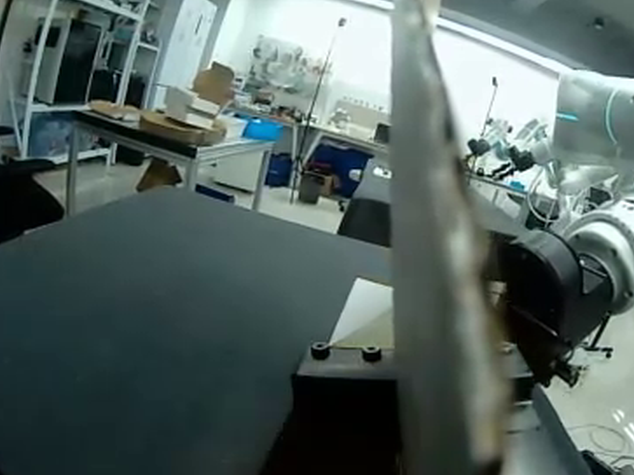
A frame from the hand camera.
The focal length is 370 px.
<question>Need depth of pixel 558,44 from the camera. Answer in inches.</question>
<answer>Roughly 138.2 in</answer>
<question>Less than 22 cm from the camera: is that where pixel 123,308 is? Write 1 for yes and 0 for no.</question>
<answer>0</answer>
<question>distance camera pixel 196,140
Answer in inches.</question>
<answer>Roughly 51.9 in</answer>
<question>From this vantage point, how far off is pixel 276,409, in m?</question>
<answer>Roughly 0.297 m</answer>
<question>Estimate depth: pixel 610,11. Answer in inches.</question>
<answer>Roughly 105.9 in</answer>
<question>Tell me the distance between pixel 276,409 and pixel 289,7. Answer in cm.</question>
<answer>Roughly 501.3 cm</answer>
